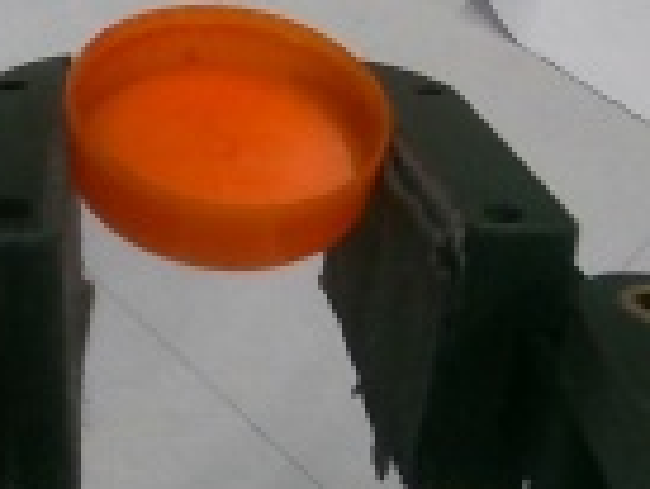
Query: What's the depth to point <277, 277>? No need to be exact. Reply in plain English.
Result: That's 17 cm.
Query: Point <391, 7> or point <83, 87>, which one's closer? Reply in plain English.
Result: Point <83, 87>.
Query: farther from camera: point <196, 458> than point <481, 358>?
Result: Yes
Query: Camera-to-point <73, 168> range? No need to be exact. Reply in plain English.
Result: Roughly 8 cm from the viewpoint.
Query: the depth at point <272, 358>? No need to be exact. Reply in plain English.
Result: Looks like 17 cm.
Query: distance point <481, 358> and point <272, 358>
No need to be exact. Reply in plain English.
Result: My estimate is 9 cm.
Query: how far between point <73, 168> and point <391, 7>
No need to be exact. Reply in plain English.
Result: roughly 15 cm
